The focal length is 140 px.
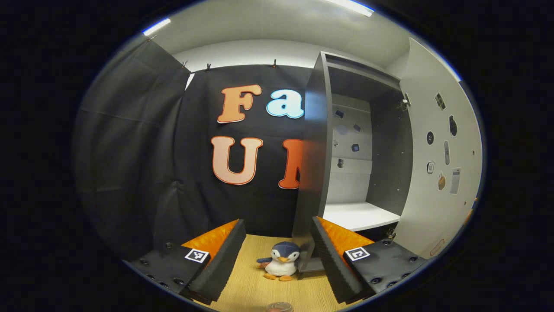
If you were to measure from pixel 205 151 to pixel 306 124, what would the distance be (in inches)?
24.44

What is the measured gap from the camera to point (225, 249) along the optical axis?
0.081 meters

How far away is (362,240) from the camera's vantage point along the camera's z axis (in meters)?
0.078

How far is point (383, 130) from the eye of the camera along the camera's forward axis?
1.637ft

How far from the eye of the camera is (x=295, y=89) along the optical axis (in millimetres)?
793

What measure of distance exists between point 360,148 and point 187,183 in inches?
40.56

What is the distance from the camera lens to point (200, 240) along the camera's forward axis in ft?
0.283

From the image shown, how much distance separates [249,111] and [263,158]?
1.120ft

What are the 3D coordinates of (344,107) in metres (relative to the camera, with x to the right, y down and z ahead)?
(0.359, -0.296, 0.615)

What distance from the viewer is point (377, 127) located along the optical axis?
1.794 feet

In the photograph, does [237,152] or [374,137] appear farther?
[237,152]

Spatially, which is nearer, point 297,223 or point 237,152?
point 297,223

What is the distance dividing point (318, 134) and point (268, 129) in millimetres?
437

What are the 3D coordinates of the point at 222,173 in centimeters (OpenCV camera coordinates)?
(-31.5, 10.9, 75.3)

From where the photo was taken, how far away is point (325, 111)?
1.042 ft

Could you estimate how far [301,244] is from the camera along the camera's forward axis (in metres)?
0.377

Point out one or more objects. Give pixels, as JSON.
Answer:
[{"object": "bottle", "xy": [279, 307]}]

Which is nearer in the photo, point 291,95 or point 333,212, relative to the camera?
point 333,212
